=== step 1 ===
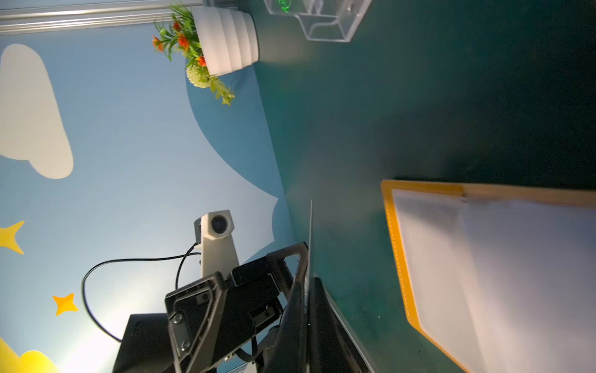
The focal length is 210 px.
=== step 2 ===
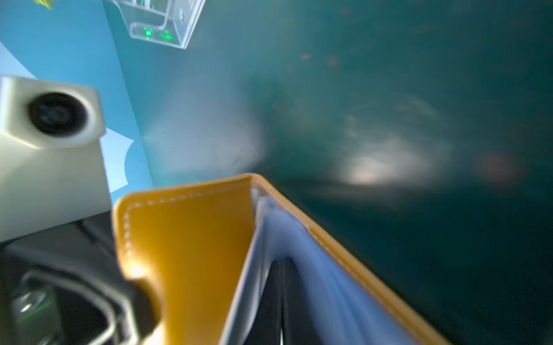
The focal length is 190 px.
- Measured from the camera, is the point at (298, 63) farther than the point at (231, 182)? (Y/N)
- N
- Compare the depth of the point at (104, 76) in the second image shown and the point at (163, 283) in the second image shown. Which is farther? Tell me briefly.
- The point at (104, 76) in the second image shown lies farther out.
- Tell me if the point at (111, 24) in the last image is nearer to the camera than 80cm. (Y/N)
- Y
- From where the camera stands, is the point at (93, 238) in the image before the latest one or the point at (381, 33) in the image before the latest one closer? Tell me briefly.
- The point at (381, 33) in the image before the latest one is nearer the lens.
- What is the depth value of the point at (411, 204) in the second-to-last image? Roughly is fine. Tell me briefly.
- Around 13cm.
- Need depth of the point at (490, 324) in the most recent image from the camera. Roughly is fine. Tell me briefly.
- Depth: 4cm.
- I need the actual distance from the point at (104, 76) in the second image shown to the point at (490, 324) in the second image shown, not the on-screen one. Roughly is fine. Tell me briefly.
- About 71cm.
